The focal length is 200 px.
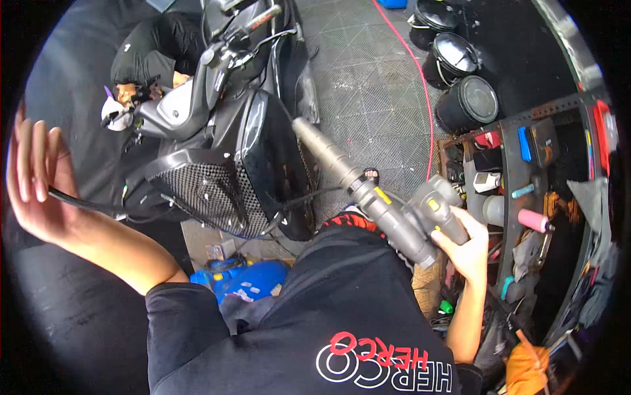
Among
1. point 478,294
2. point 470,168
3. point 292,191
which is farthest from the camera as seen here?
point 470,168

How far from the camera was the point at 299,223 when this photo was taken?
3.320 feet

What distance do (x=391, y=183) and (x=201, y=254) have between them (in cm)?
157.7

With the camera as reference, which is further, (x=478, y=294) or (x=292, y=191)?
(x=292, y=191)

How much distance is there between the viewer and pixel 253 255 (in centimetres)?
161.9

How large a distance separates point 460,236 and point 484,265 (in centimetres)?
7.4

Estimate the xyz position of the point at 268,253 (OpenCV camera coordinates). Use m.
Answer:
(-0.398, 0.484, 1.597)

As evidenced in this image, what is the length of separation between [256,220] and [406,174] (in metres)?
1.037

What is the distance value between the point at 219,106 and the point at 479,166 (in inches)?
44.56

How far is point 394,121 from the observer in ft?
4.019

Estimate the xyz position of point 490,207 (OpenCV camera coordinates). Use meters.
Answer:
(0.864, 0.064, 0.728)

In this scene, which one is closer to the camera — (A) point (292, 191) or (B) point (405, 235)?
(B) point (405, 235)

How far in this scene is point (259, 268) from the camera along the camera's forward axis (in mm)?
1445

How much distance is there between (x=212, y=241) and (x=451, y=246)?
1766mm

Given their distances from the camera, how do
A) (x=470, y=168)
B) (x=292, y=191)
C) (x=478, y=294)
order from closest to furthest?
(x=478, y=294) → (x=292, y=191) → (x=470, y=168)

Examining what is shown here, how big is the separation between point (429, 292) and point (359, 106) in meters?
1.486

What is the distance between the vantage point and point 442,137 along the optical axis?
1.133m

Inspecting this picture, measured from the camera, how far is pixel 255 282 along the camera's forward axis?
1211 millimetres

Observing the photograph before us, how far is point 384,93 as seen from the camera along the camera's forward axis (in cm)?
121.1

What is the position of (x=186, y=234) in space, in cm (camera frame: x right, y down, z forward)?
(-102.9, 31.6, 133.7)

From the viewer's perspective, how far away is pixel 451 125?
1.002 metres

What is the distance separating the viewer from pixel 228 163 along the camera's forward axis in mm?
426
